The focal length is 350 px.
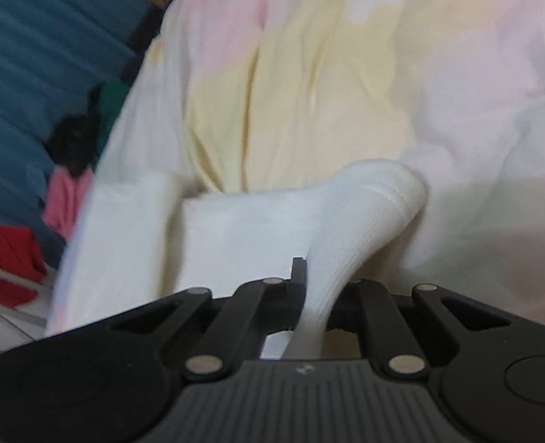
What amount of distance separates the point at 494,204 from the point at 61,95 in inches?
62.82

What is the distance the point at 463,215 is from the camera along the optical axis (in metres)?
0.121

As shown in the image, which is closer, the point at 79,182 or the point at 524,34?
the point at 524,34

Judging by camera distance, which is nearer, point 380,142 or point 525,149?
point 525,149

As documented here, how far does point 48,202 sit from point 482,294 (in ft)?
4.784

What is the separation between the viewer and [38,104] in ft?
3.890

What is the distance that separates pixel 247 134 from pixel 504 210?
182 millimetres

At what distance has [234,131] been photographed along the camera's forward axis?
0.838 feet

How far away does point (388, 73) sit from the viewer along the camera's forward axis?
17.0 cm

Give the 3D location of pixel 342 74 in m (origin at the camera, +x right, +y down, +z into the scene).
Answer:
(0.042, -0.089, 0.195)

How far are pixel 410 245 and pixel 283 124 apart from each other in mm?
124

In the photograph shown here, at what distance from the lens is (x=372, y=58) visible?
7.14 inches

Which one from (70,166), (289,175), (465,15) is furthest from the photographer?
(70,166)

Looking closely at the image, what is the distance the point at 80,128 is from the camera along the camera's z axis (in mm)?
1057

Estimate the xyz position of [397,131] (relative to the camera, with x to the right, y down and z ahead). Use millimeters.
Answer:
(60, -44, 157)

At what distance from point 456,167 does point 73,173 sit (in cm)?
130.1

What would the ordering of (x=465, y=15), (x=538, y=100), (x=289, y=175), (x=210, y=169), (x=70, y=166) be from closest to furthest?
(x=538, y=100), (x=465, y=15), (x=289, y=175), (x=210, y=169), (x=70, y=166)

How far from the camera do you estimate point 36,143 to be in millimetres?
1220

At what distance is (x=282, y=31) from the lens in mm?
256

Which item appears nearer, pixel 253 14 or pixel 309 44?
pixel 309 44

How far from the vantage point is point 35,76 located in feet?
3.729

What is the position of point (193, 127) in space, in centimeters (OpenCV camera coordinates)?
(-7.2, -8.2, 29.8)
